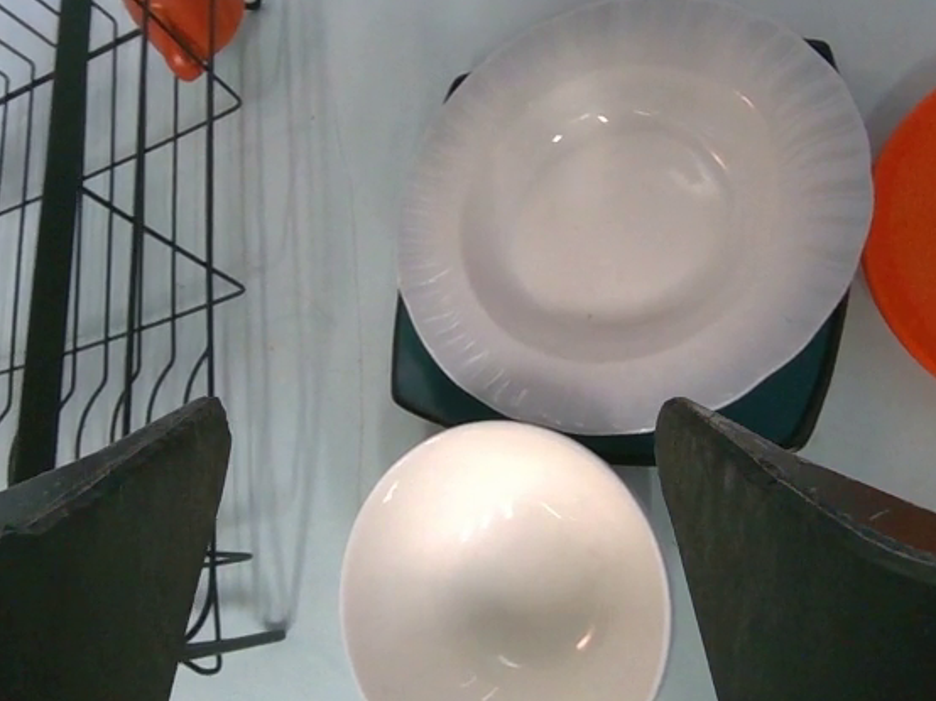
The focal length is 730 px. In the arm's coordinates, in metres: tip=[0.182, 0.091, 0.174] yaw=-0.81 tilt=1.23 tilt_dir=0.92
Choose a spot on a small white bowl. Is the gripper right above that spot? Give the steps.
Small white bowl: at (506, 583)
Spot straight below the gripper: (583, 475)
Gap right in the image ≈ -0.048 m
Gap up in the image ≈ -0.036 m
Image right, in the arm's axes = (cos(yaw), sin(yaw)) = (cos(-0.81), sin(-0.81)) = (0.689, -0.724)
Image up, in the arm's axes = (-sin(yaw), cos(yaw)) = (0.724, 0.689)
Move = gap right × image right + gap up × image up = -0.048 × (0.689, -0.724) + (-0.036) × (0.724, 0.689) = (-0.059, 0.010) m
Goal = tip + move = (0.182, 0.091) + (-0.059, 0.010) = (0.123, 0.101) m
Distance to move = √((-0.059)² + 0.010²) = 0.060 m
Lined up (within 0.02 m)? 0.060 ≥ 0.02, so no
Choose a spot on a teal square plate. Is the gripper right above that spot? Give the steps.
Teal square plate: at (429, 380)
Spot straight below the gripper: (583, 475)
Gap right in the image ≈ -0.070 m
Gap up in the image ≈ 0.046 m
Image right, in the arm's axes = (cos(yaw), sin(yaw)) = (cos(-0.81), sin(-0.81)) = (0.689, -0.724)
Image up, in the arm's axes = (-sin(yaw), cos(yaw)) = (0.724, 0.689)
Move = gap right × image right + gap up × image up = -0.070 × (0.689, -0.724) + 0.046 × (0.724, 0.689) = (-0.015, 0.082) m
Goal = tip + move = (0.182, 0.091) + (-0.015, 0.082) = (0.167, 0.173) m
Distance to move = √((-0.015)² + 0.082²) = 0.083 m
Lined up (within 0.02 m)? 0.083 ≥ 0.02, so no
